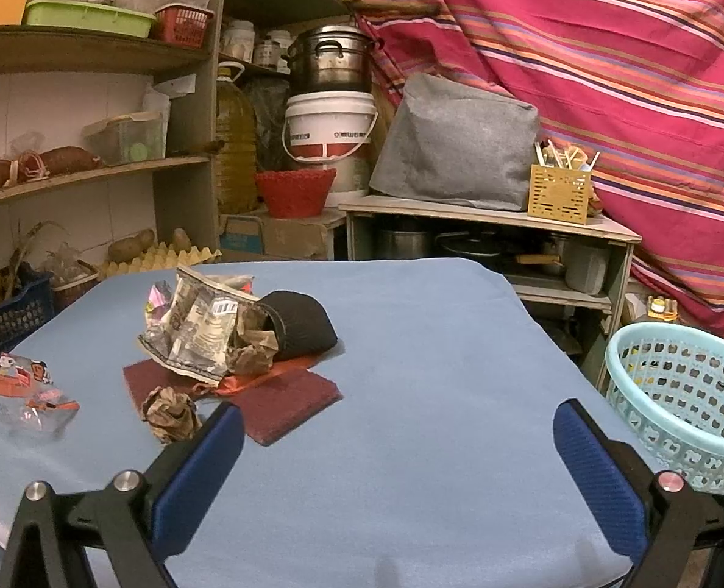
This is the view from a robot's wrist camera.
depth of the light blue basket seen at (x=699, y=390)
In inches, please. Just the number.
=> 13.4
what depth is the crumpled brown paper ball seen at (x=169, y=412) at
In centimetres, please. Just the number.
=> 23.8
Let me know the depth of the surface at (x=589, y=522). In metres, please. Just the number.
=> 0.168
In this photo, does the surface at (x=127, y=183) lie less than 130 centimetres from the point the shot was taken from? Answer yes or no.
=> Yes.
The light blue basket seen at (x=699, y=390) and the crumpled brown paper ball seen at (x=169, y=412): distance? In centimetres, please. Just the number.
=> 60.6
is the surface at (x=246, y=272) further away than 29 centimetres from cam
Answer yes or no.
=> Yes.
